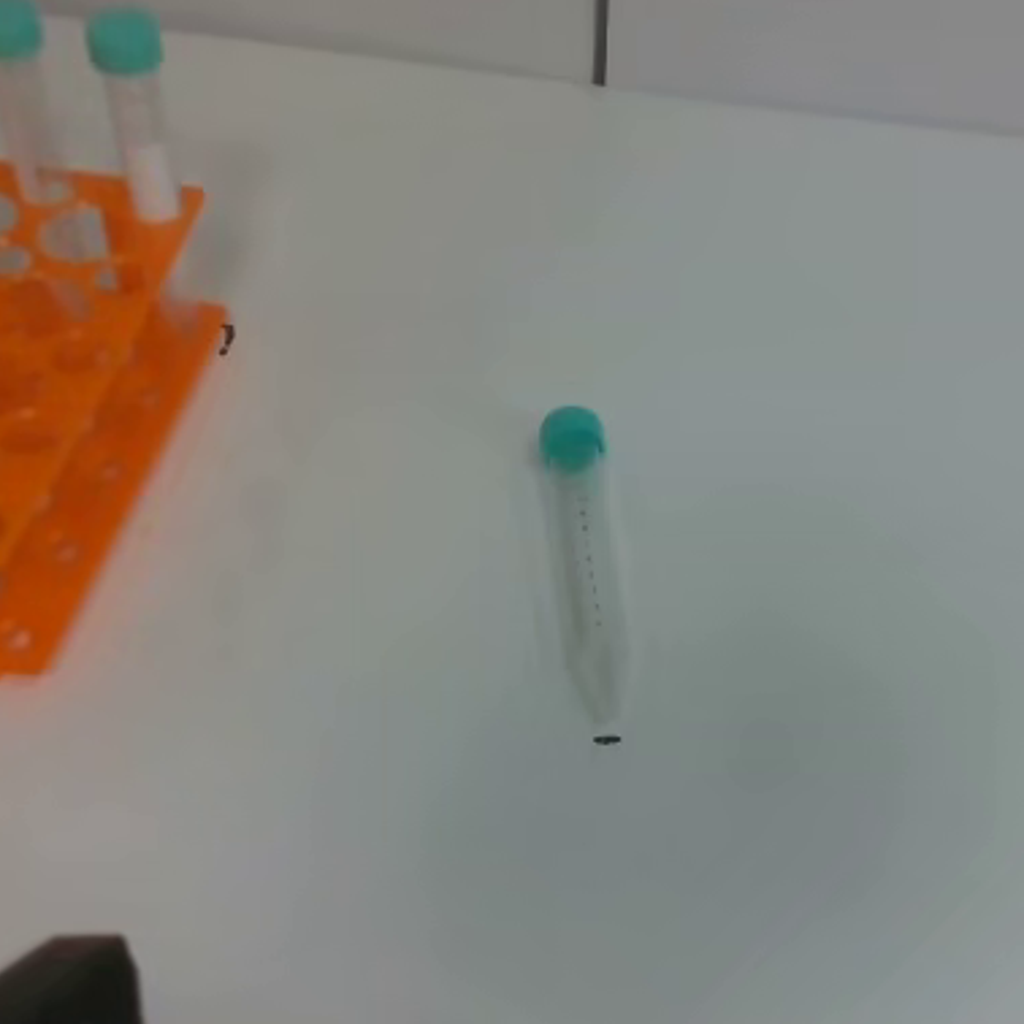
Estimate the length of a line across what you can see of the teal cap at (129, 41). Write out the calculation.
Physical span ≈ 2.1 cm
Endpoints: (88, 41), (161, 41)
Apparent span = 161 − 88 = 73 px
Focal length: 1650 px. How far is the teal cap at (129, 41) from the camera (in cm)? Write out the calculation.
Distance from the camera = focal length × physical span ÷ apparent span = 1650 × 2.1 ÷ 73 = 47.5 cm
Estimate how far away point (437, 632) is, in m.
0.502
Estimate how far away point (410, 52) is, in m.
0.726
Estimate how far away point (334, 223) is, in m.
0.635
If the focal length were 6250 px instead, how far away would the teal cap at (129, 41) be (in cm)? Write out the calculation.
Distance from the camera = focal length × physical span ÷ apparent span = 6250 × 2.1 ÷ 73 = 179.8 cm
